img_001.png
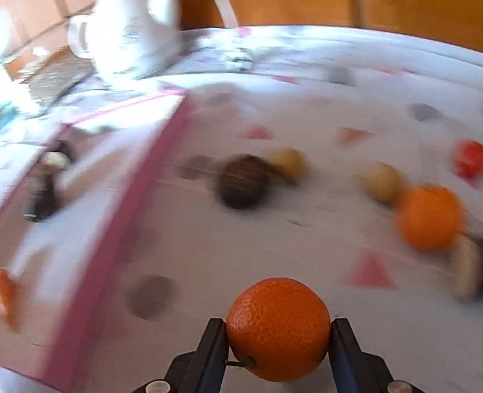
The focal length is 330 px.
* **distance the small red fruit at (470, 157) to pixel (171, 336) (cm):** 23.9
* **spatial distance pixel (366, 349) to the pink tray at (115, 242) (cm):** 16.9
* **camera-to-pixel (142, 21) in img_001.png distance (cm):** 43.8
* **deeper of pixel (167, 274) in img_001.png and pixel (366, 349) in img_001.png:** pixel (167, 274) in img_001.png
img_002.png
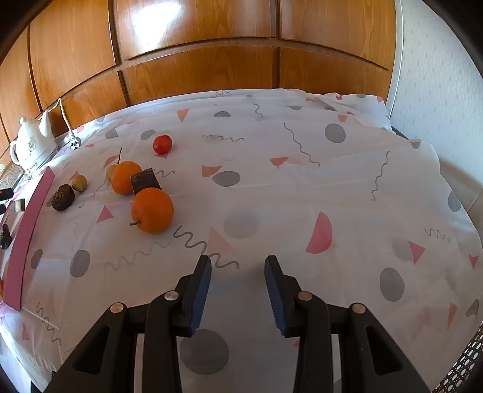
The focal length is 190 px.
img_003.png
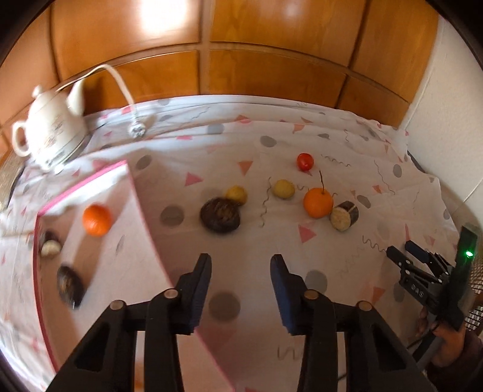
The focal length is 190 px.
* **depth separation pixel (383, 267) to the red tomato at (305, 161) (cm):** 8.5
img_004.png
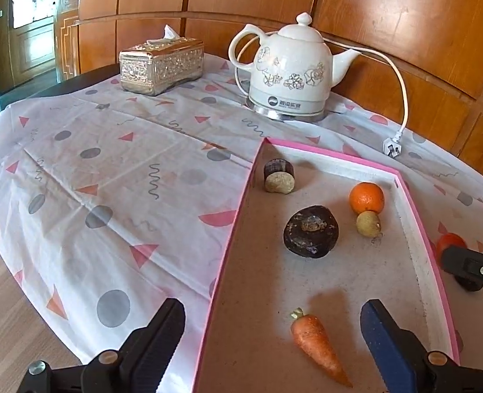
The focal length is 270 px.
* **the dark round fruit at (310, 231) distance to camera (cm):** 22.0
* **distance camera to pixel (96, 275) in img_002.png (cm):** 12.3
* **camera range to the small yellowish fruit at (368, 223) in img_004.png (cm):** 24.3
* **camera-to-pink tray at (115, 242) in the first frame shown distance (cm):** 20.7
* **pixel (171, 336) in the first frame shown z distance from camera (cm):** 16.5
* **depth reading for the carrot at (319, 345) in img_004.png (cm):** 15.1
